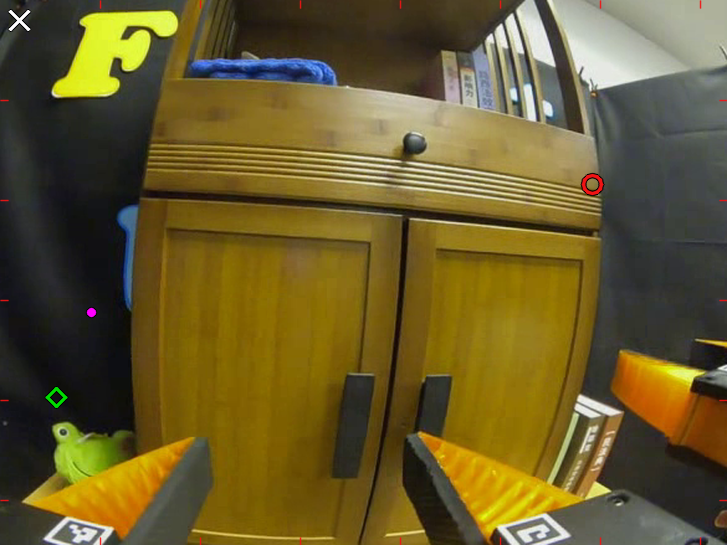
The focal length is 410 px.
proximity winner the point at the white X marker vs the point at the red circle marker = point at the red circle marker
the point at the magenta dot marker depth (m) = 0.73
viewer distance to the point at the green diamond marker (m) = 0.71
